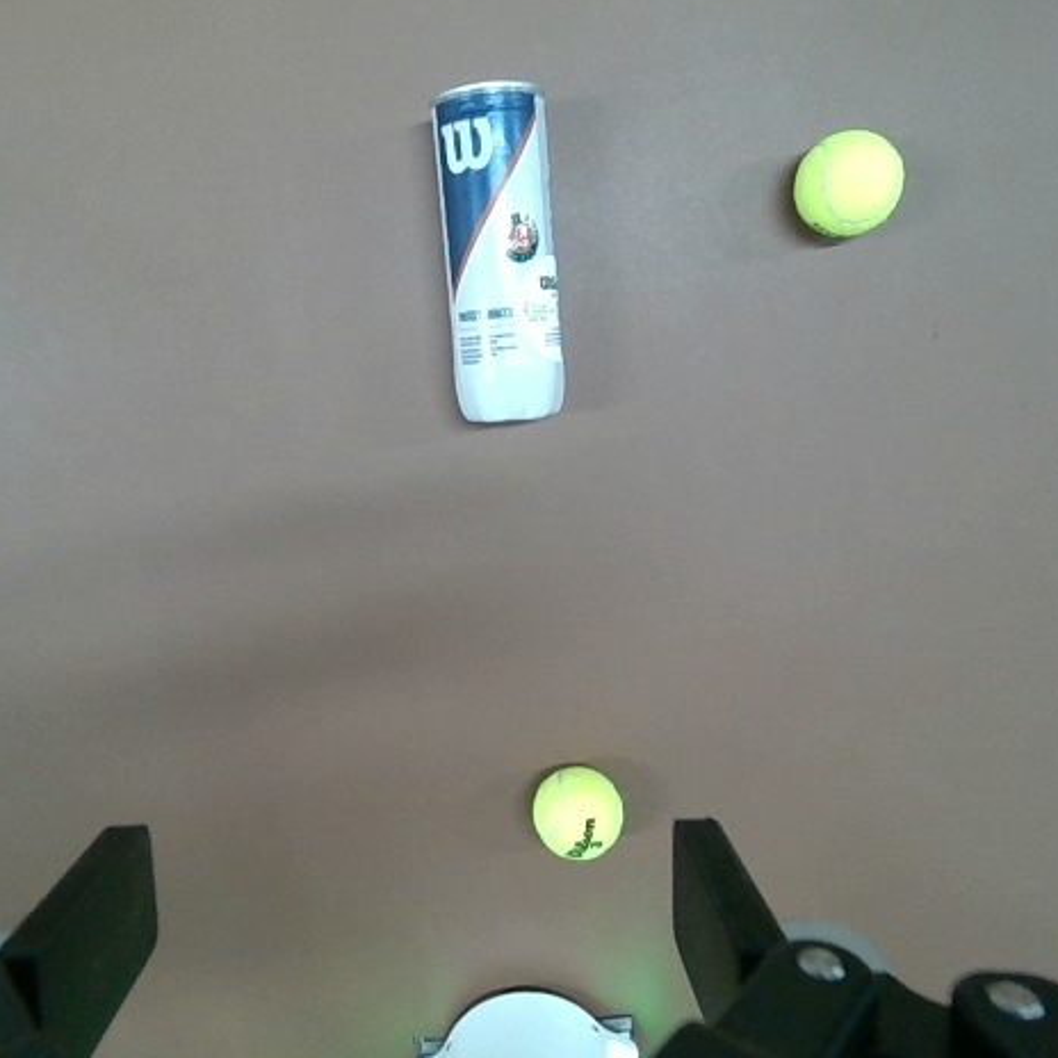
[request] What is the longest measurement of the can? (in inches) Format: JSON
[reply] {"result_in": 8.2}
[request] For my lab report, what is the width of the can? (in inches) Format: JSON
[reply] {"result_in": 2.7}
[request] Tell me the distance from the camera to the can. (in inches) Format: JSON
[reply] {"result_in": 21.4}
